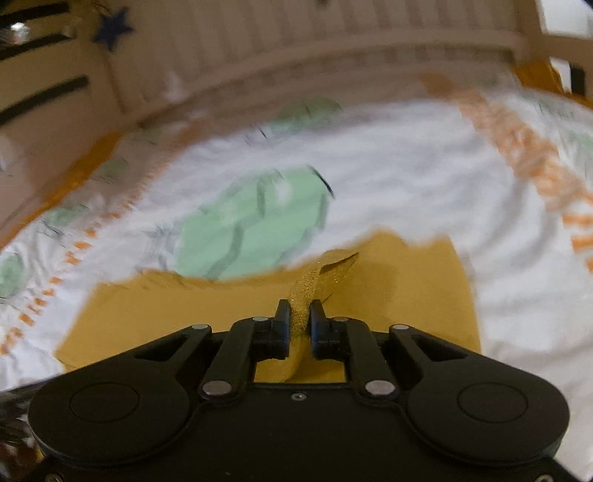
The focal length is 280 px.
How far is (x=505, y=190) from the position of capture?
0.800 feet

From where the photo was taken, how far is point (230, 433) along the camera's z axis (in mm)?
43

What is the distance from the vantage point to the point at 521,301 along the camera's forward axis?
5.62 inches

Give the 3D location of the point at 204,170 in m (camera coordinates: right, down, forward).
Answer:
(-0.210, -0.159, 0.569)

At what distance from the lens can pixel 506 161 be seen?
29.0 cm

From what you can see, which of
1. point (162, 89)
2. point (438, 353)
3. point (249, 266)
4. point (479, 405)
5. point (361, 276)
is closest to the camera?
point (479, 405)

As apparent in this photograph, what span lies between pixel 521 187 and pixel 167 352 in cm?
34.6

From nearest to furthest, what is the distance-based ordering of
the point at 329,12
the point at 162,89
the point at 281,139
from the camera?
the point at 281,139 < the point at 329,12 < the point at 162,89

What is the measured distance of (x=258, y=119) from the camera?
771mm

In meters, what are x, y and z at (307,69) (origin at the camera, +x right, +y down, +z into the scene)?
(0.025, -0.624, 0.860)

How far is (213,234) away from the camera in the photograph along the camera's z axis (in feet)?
1.11

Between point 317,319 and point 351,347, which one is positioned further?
point 317,319

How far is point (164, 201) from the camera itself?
478mm

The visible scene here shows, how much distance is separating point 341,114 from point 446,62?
0.54 meters

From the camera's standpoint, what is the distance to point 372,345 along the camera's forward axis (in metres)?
0.08

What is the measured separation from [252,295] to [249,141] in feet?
1.67

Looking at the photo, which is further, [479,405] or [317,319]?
[317,319]

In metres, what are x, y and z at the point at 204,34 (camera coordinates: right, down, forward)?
(-0.368, -0.807, 0.798)

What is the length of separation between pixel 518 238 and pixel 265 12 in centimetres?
104.0

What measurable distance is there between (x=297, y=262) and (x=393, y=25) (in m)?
0.95

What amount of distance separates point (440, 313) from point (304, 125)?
1.862 ft

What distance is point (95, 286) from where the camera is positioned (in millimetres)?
312

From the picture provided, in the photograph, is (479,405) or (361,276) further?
(361,276)
